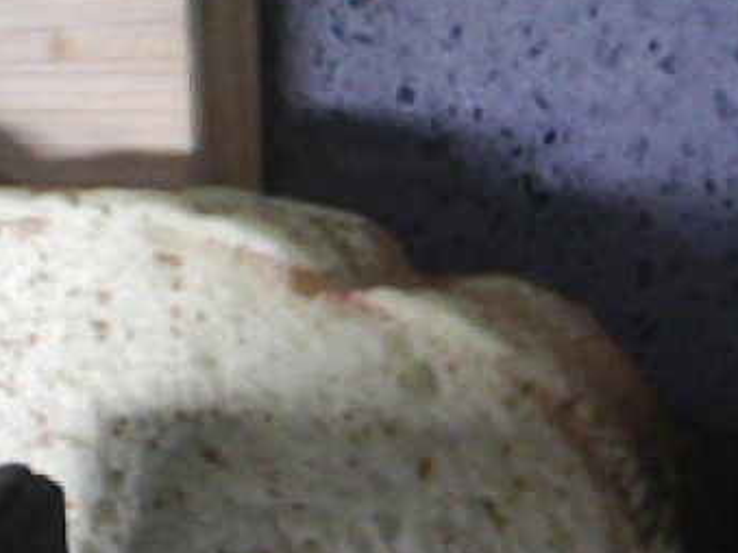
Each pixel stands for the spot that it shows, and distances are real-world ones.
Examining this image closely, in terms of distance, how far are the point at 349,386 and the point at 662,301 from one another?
0.139 ft

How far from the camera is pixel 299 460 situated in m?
0.119

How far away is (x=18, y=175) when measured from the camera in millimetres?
157

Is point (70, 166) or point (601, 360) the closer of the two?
point (601, 360)

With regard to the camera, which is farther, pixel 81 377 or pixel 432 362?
pixel 81 377

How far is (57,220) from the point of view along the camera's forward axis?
131 millimetres

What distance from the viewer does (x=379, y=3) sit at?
14.3cm

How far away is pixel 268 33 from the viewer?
0.152 metres

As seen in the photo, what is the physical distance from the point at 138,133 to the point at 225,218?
0.106ft

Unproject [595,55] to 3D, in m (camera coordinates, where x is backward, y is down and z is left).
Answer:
(-0.131, -0.027, -0.028)

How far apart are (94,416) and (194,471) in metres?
0.016

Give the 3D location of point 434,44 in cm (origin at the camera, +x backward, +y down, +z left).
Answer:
(-14.0, -3.1, -0.9)

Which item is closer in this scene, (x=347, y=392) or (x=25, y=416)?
(x=347, y=392)

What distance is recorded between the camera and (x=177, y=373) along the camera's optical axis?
12.6cm

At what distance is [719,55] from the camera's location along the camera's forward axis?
0.407 ft

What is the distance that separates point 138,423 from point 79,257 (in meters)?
0.021

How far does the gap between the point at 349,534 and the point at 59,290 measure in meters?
0.047

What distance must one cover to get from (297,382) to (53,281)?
36mm

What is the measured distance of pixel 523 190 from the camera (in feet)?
0.451

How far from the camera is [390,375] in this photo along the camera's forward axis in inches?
4.42

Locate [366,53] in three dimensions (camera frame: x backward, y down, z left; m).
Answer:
(-0.145, -0.030, 0.000)
